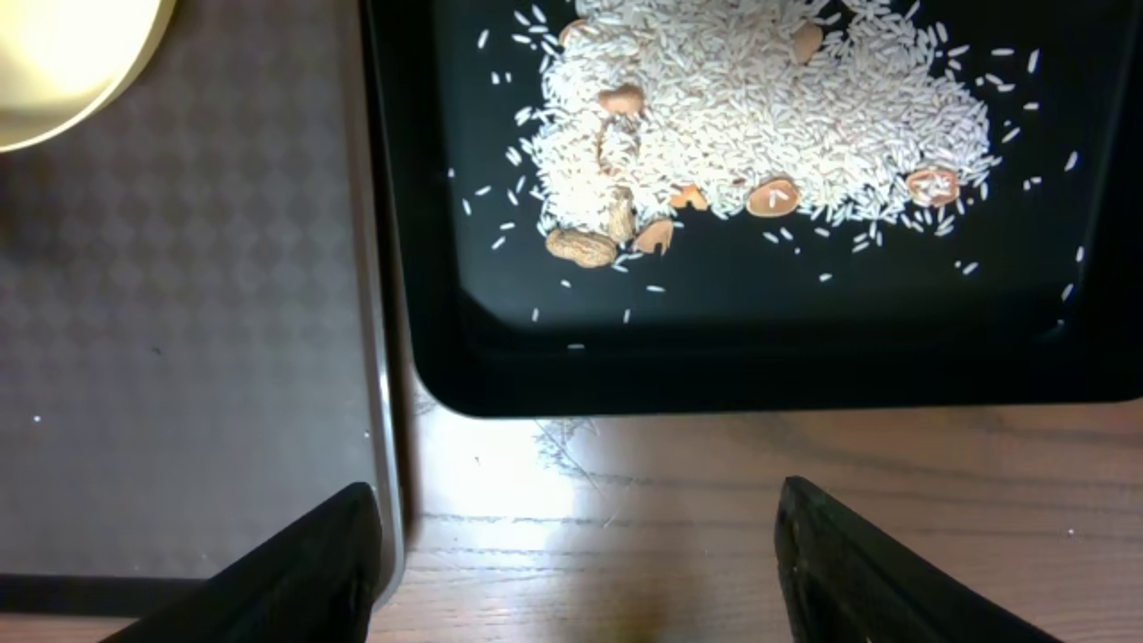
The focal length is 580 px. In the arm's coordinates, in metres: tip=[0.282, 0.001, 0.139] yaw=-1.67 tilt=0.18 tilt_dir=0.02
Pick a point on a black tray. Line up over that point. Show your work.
Black tray: at (911, 333)
Spot straight below the gripper: (576, 315)
Error right in the image ≈ 0.138 m
Error up in the image ≈ -0.005 m
Image right, in the arm's axes = (cos(yaw), sin(yaw)) = (cos(-1.67), sin(-1.67)) = (-0.099, -0.995)
Image up, in the arm's axes = (-sin(yaw), cos(yaw)) = (0.995, -0.099)
Move = error right × image right + error up × image up = 0.138 × (-0.099, -0.995) + (-0.005) × (0.995, -0.099) = (-0.019, -0.137) m
Target = tip + move = (0.282, 0.001) + (-0.019, -0.137) = (0.263, -0.136) m
Length of the move = √((-0.019)² + (-0.137)²) = 0.138 m
Lined up to begin with (within 0.02 m)? 0.138 ≥ 0.02, so no
